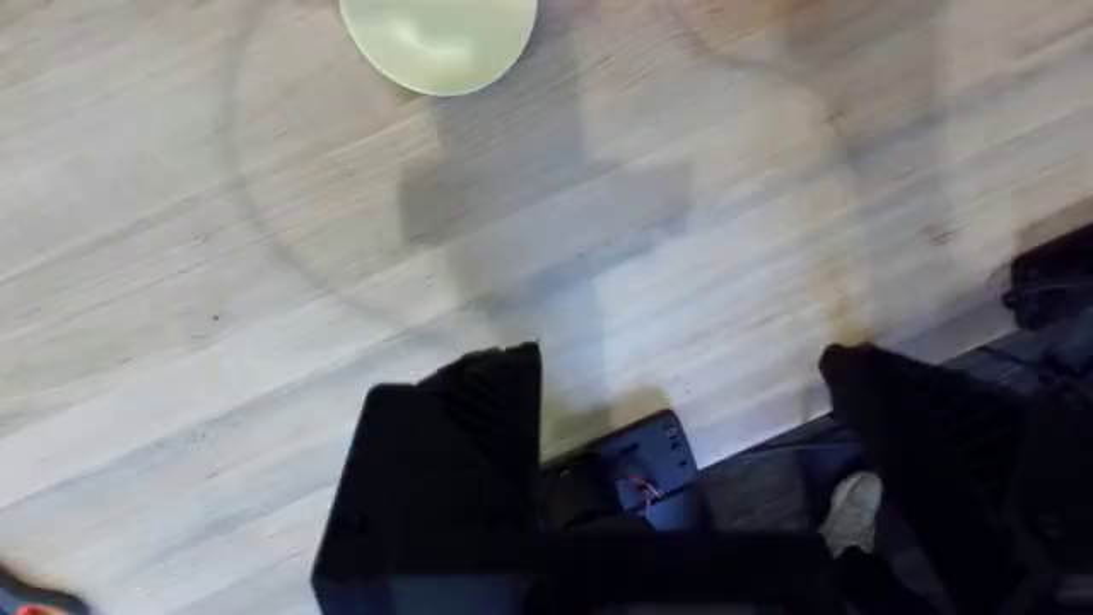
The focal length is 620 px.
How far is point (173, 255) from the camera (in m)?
0.401
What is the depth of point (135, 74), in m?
0.361
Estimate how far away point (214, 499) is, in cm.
47.0
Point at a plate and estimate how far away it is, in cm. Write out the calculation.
Pixel: (441, 40)
Opposite edges: (357, 48), (525, 48)
Apparent span = 525 - 357 = 168 px
True span ≈ 10.0 cm
Depth = focal length · true span / apparent span = 620 · 10.0 / 168 = 36.9 cm
